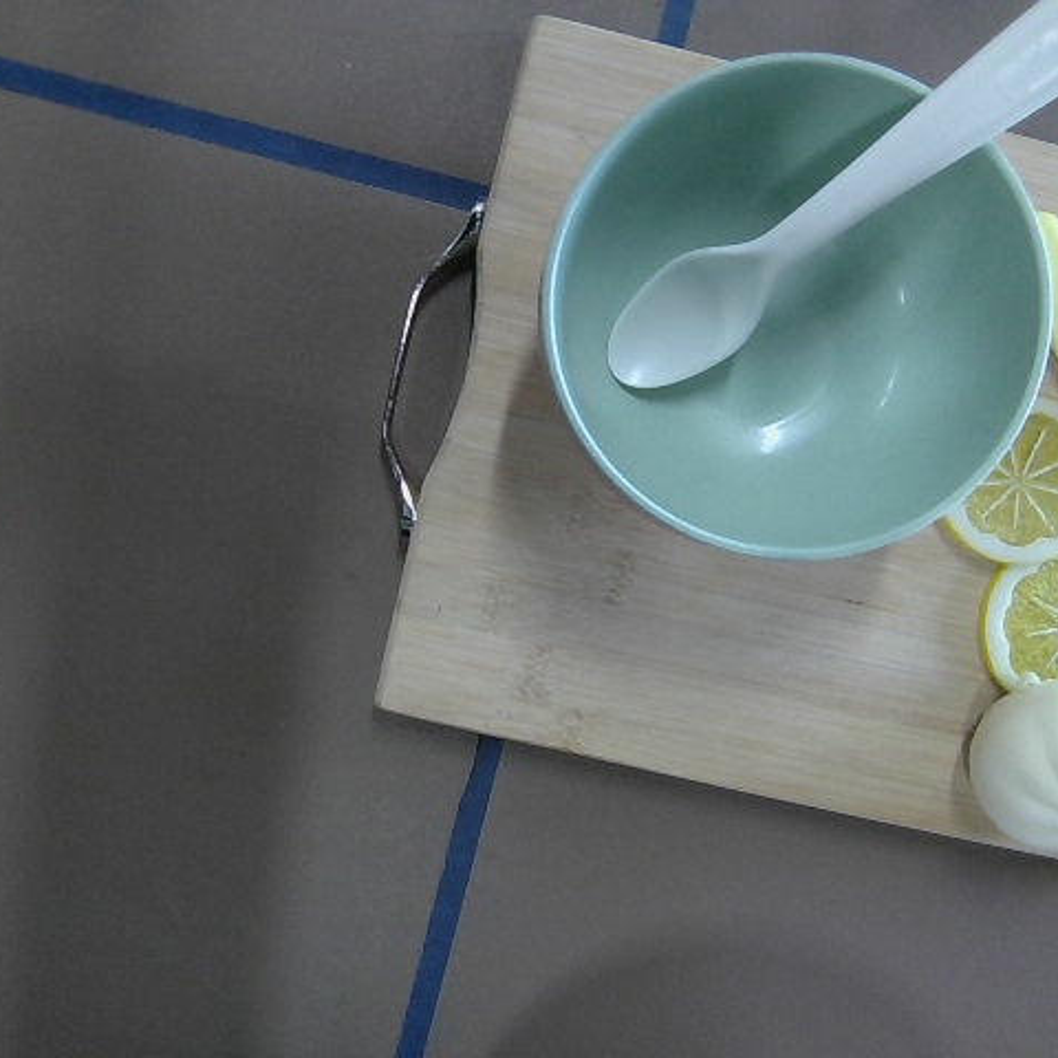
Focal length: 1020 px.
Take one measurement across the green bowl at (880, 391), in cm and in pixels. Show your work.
Physical size ≈ 13.5 cm
Opposite edges: (604, 149), (989, 468)
Size in pixels = √((989 - 604)² + (468 - 149)²) = 500 px
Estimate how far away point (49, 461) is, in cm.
34.8
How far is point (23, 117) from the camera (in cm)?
34.3
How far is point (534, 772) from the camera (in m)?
0.360
